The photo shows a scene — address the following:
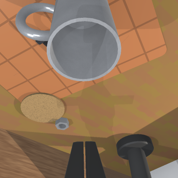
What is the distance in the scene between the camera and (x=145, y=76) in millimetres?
359

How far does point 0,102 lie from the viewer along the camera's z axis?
1.272 ft

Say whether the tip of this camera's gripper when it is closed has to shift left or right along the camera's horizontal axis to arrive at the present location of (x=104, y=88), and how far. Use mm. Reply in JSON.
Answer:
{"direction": "right", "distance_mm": 32}

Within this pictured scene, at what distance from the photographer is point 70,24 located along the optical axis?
0.914 ft

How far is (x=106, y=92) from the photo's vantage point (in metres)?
0.382

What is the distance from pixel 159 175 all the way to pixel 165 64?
0.406 meters

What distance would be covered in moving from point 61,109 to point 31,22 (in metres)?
0.183

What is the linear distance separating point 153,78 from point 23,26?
254 mm

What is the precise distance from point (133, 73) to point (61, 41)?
164 mm

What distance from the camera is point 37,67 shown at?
33.1cm

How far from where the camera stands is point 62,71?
0.655ft

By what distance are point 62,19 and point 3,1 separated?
0.441ft

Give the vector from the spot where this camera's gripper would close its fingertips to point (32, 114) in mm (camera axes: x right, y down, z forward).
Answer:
(-112, 18, 282)

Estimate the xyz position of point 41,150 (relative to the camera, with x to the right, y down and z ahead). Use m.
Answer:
(-0.171, 0.222, 0.715)

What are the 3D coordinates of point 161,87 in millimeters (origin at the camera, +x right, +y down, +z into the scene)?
(137, -2, 382)

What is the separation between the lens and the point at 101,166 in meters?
0.108

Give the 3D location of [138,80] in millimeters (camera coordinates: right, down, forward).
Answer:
(90, -14, 367)

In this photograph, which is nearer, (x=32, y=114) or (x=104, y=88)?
(x=104, y=88)

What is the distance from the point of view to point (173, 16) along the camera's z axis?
285 mm

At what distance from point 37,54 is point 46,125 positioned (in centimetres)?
19.1

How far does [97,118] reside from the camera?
1.432ft
